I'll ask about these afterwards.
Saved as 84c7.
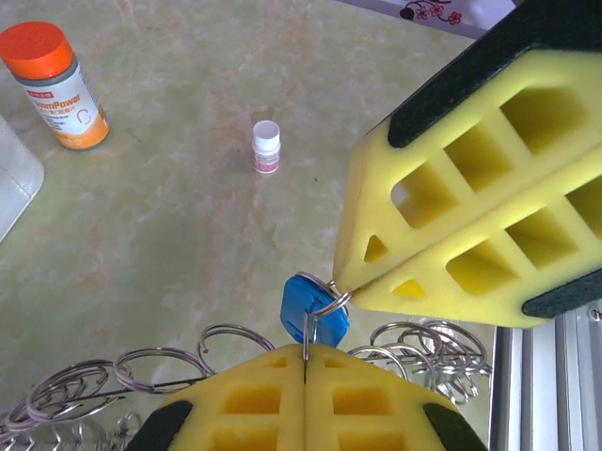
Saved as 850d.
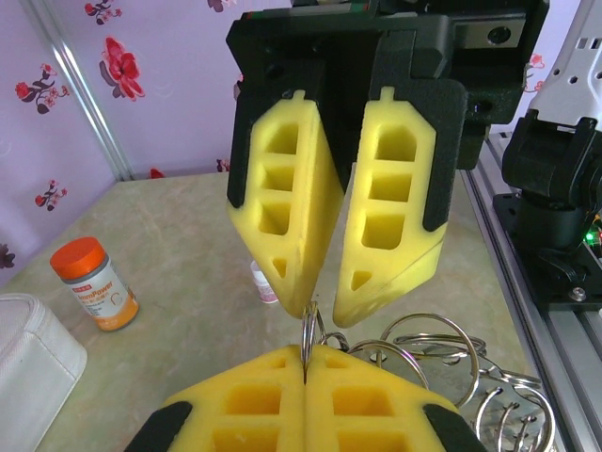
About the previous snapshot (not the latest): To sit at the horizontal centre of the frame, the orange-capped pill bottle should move right.
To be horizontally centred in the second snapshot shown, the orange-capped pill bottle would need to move right.
